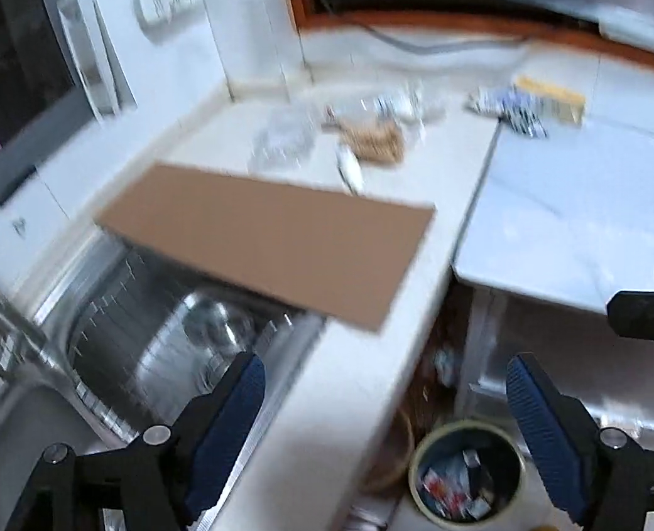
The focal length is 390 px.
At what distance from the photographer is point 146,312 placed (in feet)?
1.694

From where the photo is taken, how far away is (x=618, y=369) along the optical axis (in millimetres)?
395

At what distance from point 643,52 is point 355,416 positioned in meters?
0.623

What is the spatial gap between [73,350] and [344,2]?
2.295ft

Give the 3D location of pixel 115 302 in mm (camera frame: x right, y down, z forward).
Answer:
(-294, 51, 475)

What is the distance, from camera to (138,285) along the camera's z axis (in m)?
0.501

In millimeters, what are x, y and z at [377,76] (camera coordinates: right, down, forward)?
(87, -354, 660)

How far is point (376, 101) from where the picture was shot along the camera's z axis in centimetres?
50.9

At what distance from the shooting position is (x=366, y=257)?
38.5 centimetres

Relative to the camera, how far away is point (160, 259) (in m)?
0.514

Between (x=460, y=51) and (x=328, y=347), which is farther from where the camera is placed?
(x=460, y=51)

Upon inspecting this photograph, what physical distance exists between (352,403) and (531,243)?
244 mm

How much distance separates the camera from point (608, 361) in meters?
0.398

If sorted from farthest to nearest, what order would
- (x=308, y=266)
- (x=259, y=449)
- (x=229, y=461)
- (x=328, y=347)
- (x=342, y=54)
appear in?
1. (x=342, y=54)
2. (x=308, y=266)
3. (x=328, y=347)
4. (x=259, y=449)
5. (x=229, y=461)

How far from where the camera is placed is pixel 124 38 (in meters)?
0.508

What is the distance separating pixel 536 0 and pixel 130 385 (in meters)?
0.771

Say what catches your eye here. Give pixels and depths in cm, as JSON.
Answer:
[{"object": "round cream bin", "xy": [468, 474], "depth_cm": 77.8}, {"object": "yellow box", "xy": [556, 99], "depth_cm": 46.6}, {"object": "brown cardboard sheet", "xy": [264, 238], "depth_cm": 43.7}, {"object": "blue-white wrapper", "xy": [509, 113], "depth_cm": 48.9}, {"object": "steel sink", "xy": [157, 336], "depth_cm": 53.6}, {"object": "brown snack packet", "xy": [374, 141], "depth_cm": 46.3}]

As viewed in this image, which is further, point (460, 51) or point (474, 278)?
point (460, 51)
